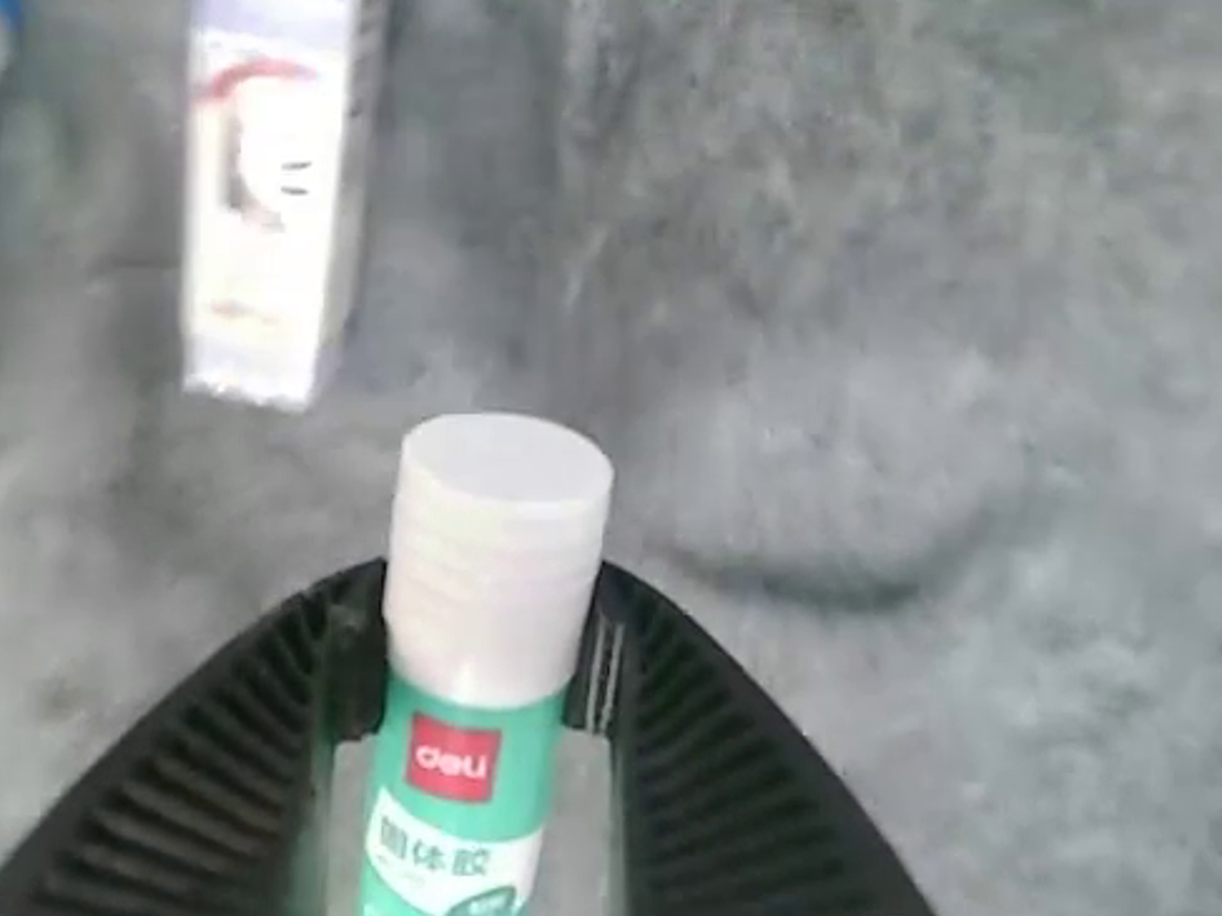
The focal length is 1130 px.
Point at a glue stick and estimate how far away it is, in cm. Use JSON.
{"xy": [478, 794], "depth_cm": 11.9}
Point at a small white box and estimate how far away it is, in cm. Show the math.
Location: (284, 99)
Edges: (186, 120), (367, 130)
Apparent span = sqrt((367 - 186)^2 + (130 - 120)^2) = 181 px
Physical span: about 2.0 cm
Depth = focal length * physical span / apparent span = 1130 * 2.0 / 181 = 12.5 cm
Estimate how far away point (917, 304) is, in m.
0.145
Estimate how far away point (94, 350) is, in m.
0.150
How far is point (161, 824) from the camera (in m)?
0.090
